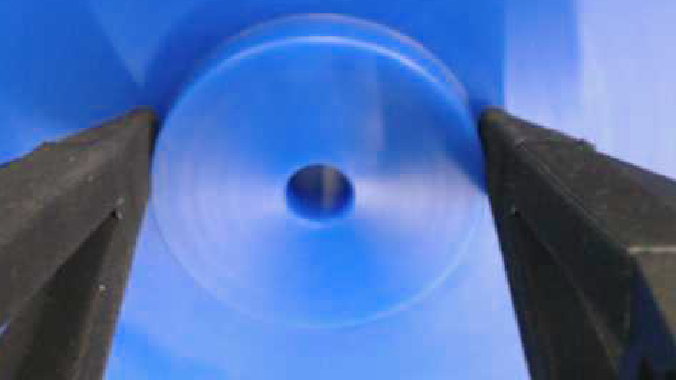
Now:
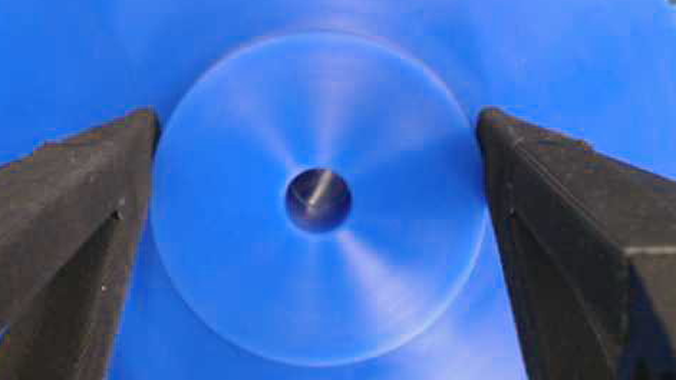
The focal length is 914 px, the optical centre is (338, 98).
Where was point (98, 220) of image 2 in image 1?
on the gripper
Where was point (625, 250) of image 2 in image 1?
on the gripper
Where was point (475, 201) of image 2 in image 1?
moved
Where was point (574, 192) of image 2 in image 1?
on the gripper
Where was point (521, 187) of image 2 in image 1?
on the gripper
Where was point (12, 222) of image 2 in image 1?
on the gripper
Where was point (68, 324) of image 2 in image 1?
on the gripper
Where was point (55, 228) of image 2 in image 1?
on the gripper
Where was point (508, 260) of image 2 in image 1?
on the gripper
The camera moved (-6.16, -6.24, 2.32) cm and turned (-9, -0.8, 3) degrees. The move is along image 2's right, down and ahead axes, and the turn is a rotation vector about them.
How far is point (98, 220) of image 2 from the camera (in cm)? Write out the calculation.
Same point in image 1: it moves with the camera, so can't triangulate
Depth ≈ 14.3 cm
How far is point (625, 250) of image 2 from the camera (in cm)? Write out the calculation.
Same point in image 1: it moves with the camera, so can't triangulate
Depth ≈ 9.7 cm
